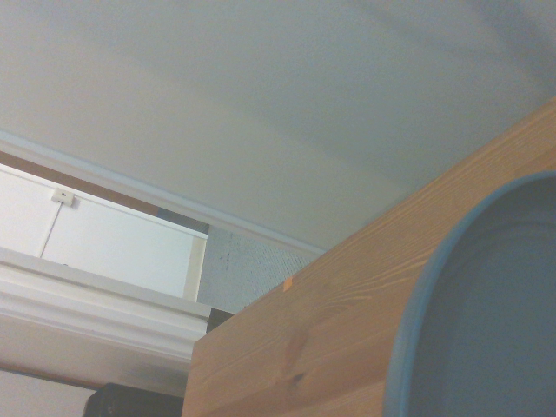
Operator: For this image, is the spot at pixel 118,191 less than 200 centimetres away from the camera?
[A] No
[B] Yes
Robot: B
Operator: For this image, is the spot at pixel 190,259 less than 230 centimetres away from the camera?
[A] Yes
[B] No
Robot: B
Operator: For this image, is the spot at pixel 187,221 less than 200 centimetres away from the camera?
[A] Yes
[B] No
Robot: B
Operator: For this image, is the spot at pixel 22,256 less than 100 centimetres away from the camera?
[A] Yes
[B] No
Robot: B
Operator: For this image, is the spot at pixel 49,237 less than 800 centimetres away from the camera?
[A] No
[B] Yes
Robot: B
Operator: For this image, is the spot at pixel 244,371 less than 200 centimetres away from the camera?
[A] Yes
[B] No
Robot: A
